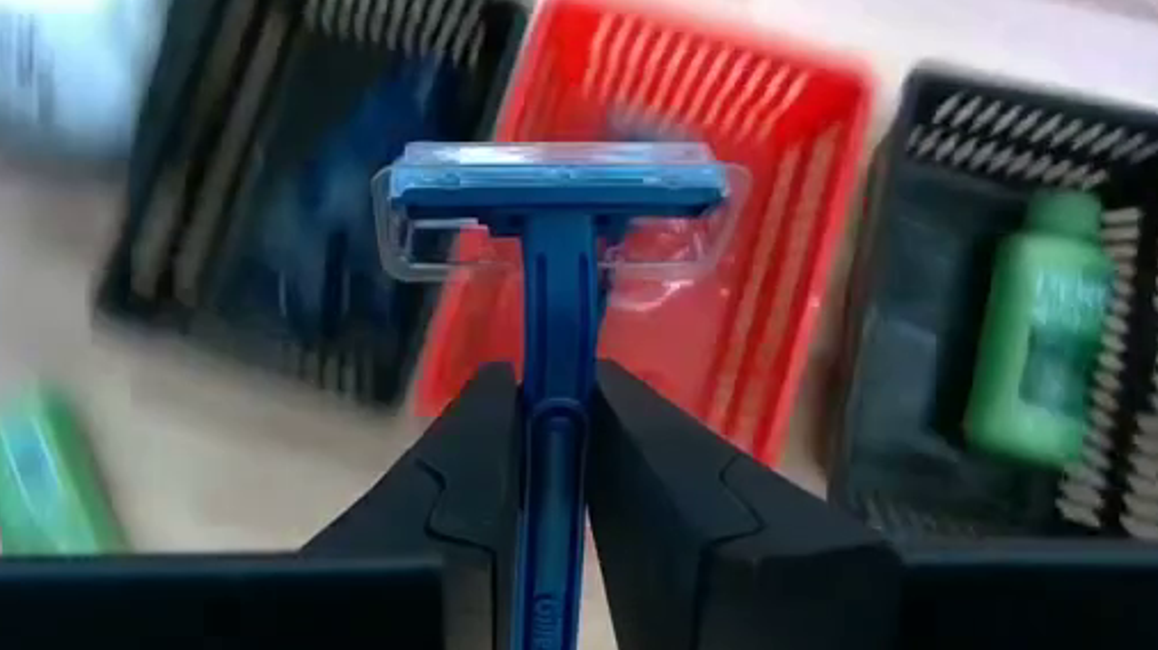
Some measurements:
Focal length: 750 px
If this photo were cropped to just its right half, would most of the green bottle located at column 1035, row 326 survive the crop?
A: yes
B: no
A: yes
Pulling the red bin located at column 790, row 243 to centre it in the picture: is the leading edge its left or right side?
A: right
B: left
B: left
